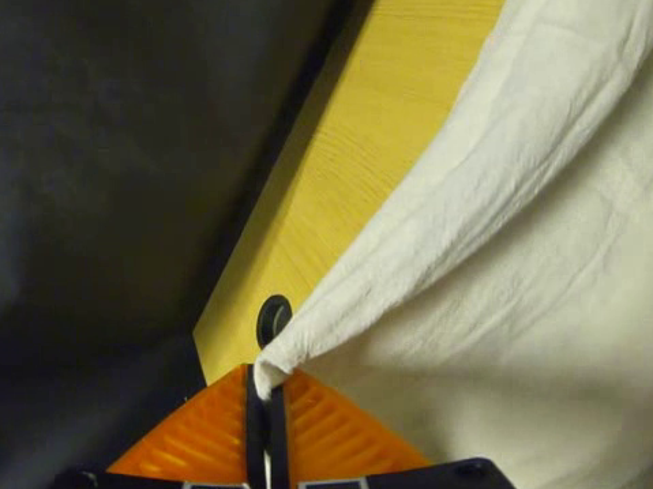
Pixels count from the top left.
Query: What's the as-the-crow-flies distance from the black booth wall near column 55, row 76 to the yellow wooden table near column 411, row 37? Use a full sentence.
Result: The actual distance between the black booth wall near column 55, row 76 and the yellow wooden table near column 411, row 37 is close to 274 millimeters.
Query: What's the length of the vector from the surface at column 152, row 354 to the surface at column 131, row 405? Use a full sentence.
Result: From the surface at column 152, row 354 to the surface at column 131, row 405 it is 79 millimeters.
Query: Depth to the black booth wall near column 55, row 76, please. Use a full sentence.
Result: The distance between the camera and the black booth wall near column 55, row 76 comes out to 247 millimeters.
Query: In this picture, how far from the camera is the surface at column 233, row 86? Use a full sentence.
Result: The camera sees the surface at column 233, row 86 at a depth of 343 millimeters.
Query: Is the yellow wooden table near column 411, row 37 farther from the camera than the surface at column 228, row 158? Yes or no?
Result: No
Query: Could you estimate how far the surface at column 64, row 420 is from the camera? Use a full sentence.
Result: Relative to the camera, the surface at column 64, row 420 sits at a depth of 391 millimeters.
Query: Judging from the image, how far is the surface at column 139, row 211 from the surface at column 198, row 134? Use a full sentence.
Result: Taking depth into account, the surface at column 139, row 211 and the surface at column 198, row 134 are 94 millimeters apart.
